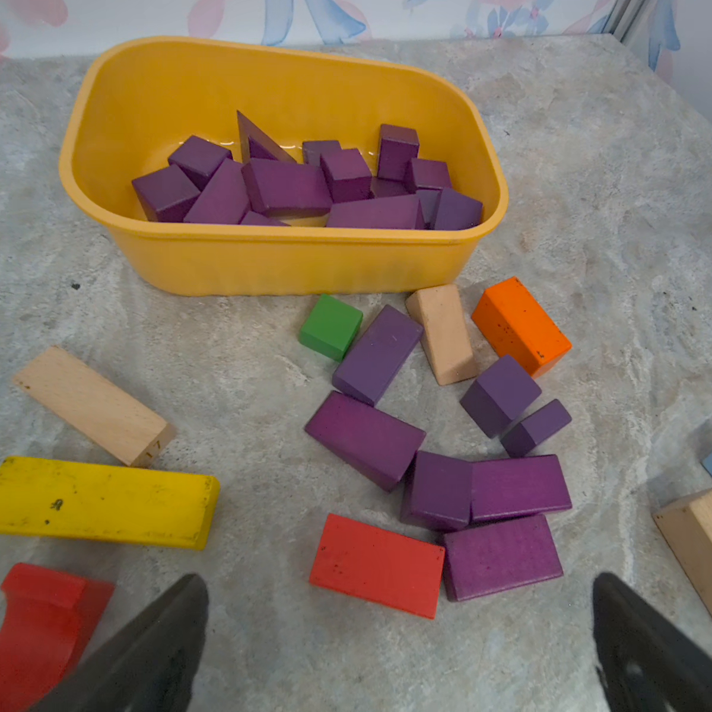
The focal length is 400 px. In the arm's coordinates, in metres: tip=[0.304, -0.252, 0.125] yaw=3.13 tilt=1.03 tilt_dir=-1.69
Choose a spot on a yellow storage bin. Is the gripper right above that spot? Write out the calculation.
Yellow storage bin: pixel (272, 261)
Where the gripper would land: (361, 603)
Offset right in the picture ≈ -0.061 m
Offset up in the picture ≈ 0.152 m
Picture right, in the arm's axes = (cos(yaw), sin(yaw)) = (cos(3.13), sin(3.13)) = (-1.000, 0.012)
Picture up, in the arm's axes = (-sin(yaw), cos(yaw)) = (-0.012, -1.000)
Move = offset right × picture right + offset up × picture up = -0.061 × (-1.000, 0.012) + 0.152 × (-0.012, -1.000) = (0.059, -0.153) m
Goal = tip + move = (0.304, -0.252) + (0.059, -0.153) = (0.363, -0.405) m
Length of the move = √(0.059² + (-0.153)²) = 0.164 m
Lined up (within 0.02 m)? 0.164 ≥ 0.02, so no
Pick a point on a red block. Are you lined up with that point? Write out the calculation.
Red block: pixel (375, 564)
Where the gripper would land: (361, 603)
Offset right in the picture ≈ 0.006 m
Offset up in the picture ≈ 0.014 m
Picture right, in the arm's axes = (cos(yaw), sin(yaw)) = (cos(3.13), sin(3.13)) = (-1.000, 0.012)
Picture up, in the arm's axes = (-sin(yaw), cos(yaw)) = (-0.012, -1.000)
Move = offset right × picture right + offset up × picture up = 0.006 × (-1.000, 0.012) + 0.014 × (-0.012, -1.000) = (-0.006, -0.014) m
Goal = tip + move = (0.304, -0.252) + (-0.006, -0.014) = (0.298, -0.266) m
Length of the move = √((-0.006)² + (-0.014)²) = 0.015 m
Lined up (within 0.02 m)? 0.015 < 0.02, so yes
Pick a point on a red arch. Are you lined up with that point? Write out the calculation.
Red arch: pixel (37, 622)
Where the gripper would land: (361, 603)
Offset right in the picture ≈ -0.124 m
Offset up in the picture ≈ -0.007 m
Picture right, in the arm's axes = (cos(yaw), sin(yaw)) = (cos(3.13), sin(3.13)) = (-1.000, 0.012)
Picture up, in the arm's axes = (-sin(yaw), cos(yaw)) = (-0.012, -1.000)
Move = offset right × picture right + offset up × picture up = -0.124 × (-1.000, 0.012) + (-0.007) × (-0.012, -1.000) = (0.124, 0.006) m
Goal = tip + move = (0.304, -0.252) + (0.124, 0.006) = (0.428, -0.246) m
Length of the move = √(0.124² + 0.006²) = 0.124 m
Lined up (within 0.02 m)? 0.124 ≥ 0.02, so no
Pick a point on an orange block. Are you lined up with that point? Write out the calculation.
Orange block: pixel (521, 327)
Where the gripper would land: (361, 603)
Offset right in the picture ≈ 0.091 m
Offset up in the picture ≈ 0.141 m
Picture right, in the arm's axes = (cos(yaw), sin(yaw)) = (cos(3.13), sin(3.13)) = (-1.000, 0.012)
Picture up, in the arm's axes = (-sin(yaw), cos(yaw)) = (-0.012, -1.000)
Move = offset right × picture right + offset up × picture up = 0.091 × (-1.000, 0.012) + 0.141 × (-0.012, -1.000) = (-0.093, -0.140) m
Goal = tip + move = (0.304, -0.252) + (-0.093, -0.140) = (0.211, -0.392) m
Length of the move = √((-0.093)² + (-0.140)²) = 0.168 m
Lined up (within 0.02 m)? 0.168 ≥ 0.02, so no
